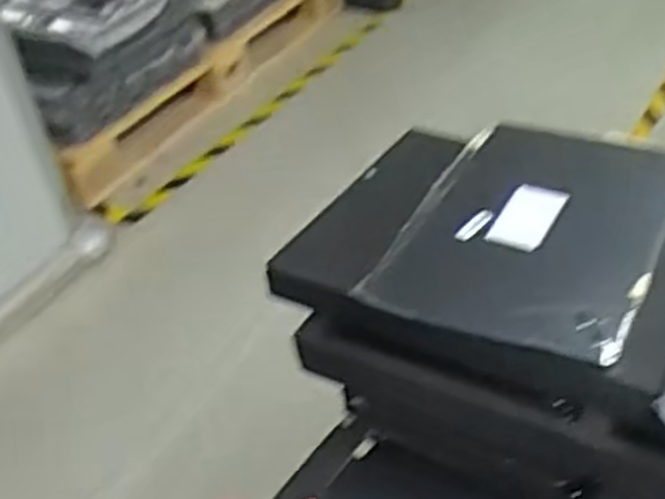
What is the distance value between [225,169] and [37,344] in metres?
0.580

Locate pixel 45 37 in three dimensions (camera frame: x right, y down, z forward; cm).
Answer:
(-56.7, -42.5, 181.1)

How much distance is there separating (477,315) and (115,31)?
1511 mm

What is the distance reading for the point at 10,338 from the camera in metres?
1.642

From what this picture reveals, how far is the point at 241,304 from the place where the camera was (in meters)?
1.667

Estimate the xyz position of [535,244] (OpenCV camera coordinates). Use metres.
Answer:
(0.144, -0.004, 0.588)

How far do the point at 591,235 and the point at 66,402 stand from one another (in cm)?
120.3

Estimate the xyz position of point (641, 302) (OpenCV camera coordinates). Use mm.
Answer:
(197, 33, 521)

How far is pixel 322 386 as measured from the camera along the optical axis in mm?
1475

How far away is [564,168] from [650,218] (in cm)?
8.4

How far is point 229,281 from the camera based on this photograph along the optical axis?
1.734 m

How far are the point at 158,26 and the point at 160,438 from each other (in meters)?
0.920

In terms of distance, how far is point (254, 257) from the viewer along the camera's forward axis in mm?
1807

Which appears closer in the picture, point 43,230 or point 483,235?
point 483,235

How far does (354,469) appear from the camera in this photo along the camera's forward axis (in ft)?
2.058

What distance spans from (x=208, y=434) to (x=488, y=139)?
952 millimetres

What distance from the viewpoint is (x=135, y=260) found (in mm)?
1839

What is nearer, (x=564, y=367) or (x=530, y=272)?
(x=564, y=367)

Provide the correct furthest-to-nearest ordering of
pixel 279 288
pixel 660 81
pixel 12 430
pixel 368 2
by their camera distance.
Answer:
pixel 368 2 > pixel 660 81 > pixel 12 430 > pixel 279 288

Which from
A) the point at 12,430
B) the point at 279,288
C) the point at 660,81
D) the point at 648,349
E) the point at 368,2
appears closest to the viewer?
the point at 648,349

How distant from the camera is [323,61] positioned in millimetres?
2345

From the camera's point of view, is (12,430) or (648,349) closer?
(648,349)

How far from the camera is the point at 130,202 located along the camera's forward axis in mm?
1928
